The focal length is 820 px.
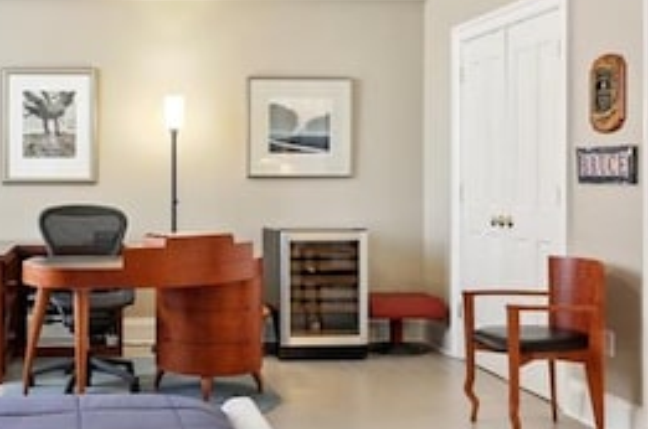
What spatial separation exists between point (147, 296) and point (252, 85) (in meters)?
1.73

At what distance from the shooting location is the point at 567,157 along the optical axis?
15.2ft

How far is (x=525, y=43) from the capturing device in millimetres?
5068

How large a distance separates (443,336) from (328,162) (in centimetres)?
148

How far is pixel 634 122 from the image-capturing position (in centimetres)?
416

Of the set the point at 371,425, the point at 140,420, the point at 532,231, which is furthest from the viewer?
the point at 532,231

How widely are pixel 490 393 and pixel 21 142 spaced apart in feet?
11.4

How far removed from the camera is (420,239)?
21.1 feet

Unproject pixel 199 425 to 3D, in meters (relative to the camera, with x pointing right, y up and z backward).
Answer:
(-0.37, -0.62, -2.39)

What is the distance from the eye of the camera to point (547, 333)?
4196 mm

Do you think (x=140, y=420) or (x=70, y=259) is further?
(x=70, y=259)

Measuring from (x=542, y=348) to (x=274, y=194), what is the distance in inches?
104

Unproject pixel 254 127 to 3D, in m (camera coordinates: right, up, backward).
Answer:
(-0.53, 0.64, -6.04)

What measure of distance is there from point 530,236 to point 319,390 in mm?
1494

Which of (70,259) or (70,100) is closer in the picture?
(70,259)

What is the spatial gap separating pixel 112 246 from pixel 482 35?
270 cm

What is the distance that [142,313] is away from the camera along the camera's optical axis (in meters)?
5.87

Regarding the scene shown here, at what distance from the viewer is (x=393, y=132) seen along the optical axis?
20.8ft

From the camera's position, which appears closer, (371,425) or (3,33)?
(371,425)

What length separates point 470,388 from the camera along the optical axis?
443 centimetres

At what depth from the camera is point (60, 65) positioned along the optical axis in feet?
18.4

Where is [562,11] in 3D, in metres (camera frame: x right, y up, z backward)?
(1.19, 1.07, -4.65)

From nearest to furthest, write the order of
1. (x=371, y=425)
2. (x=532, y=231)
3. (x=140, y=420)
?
(x=140, y=420)
(x=371, y=425)
(x=532, y=231)
